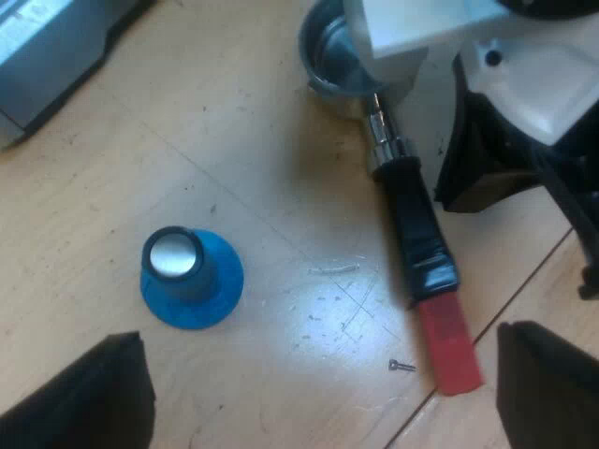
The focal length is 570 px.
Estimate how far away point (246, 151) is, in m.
0.307
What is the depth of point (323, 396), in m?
0.283
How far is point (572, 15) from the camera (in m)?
0.151
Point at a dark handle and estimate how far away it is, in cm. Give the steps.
Pixel: (429, 266)
Endpoints: (393, 161), (438, 294)
Apparent size = sqrt((438 - 393)**2 + (294 - 161)**2) = 140 px
True size ~ 7.0 cm
Distance = focal length * true size / apparent size = 570 * 7.0 / 140 = 28.5 cm
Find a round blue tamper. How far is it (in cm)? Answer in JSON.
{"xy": [192, 270], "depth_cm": 22.4}
